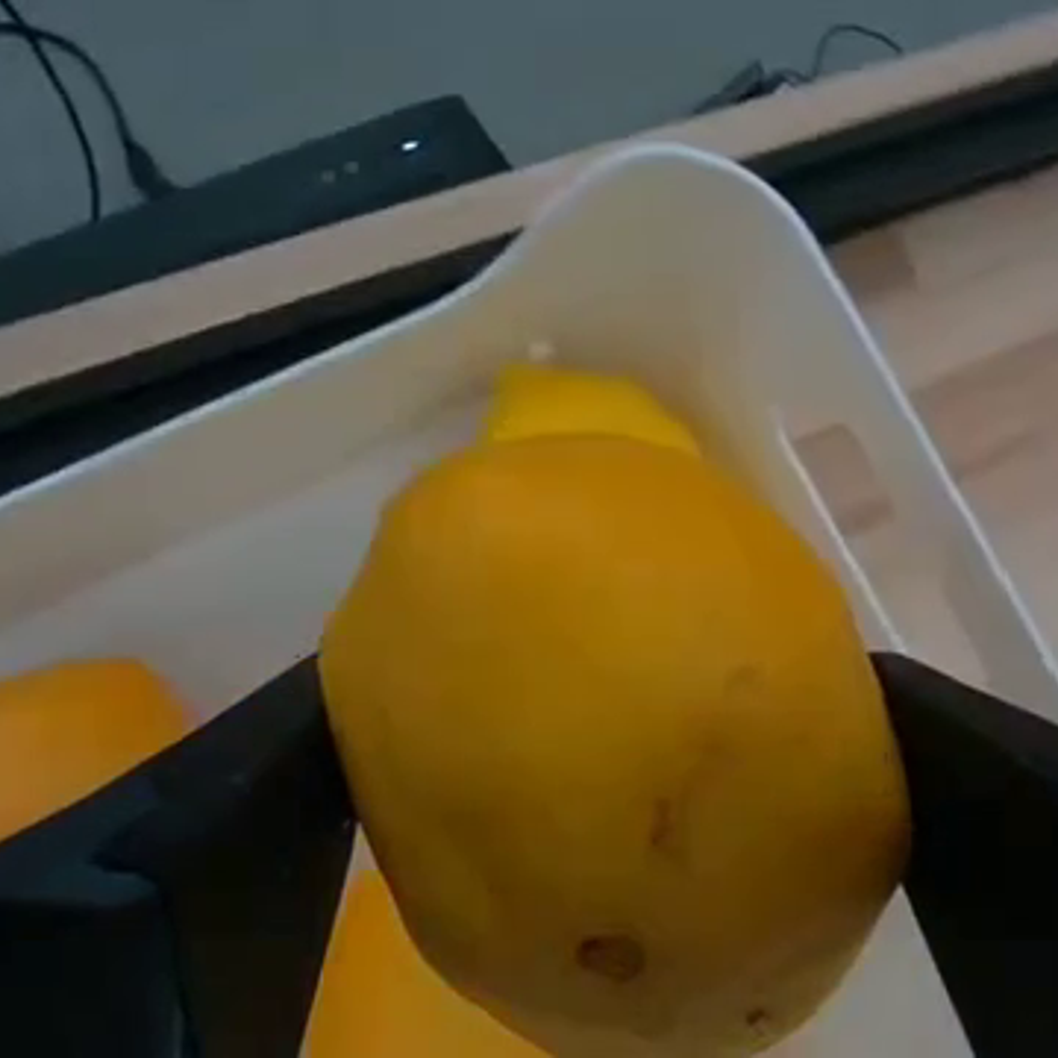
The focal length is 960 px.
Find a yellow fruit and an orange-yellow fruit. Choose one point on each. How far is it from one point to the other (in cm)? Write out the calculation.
Yellow fruit: pixel (609, 718), depth: about 7.6 cm
Orange-yellow fruit: pixel (389, 1009), depth: about 14.2 cm
Gap in the image plane: about 6.3 cm
Depth gap = 14.2 - 7.6 = 6.6 cm
Straight-line distance = sqrt(gap in the image plane^2 + depth gap^2) = sqrt(6.3^2 + 6.6^2) = 9.1 cm
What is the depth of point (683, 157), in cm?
13.8
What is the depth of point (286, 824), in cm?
7.9
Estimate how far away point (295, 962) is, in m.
0.08
